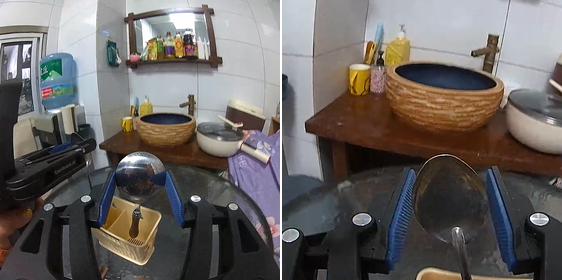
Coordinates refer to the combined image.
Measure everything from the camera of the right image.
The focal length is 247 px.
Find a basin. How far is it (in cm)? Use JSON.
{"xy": [445, 96], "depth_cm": 63.3}
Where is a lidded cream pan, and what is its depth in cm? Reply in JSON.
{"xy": [549, 120], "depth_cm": 63.2}
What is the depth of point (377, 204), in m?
0.087
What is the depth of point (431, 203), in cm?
13.6
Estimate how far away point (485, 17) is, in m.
0.965
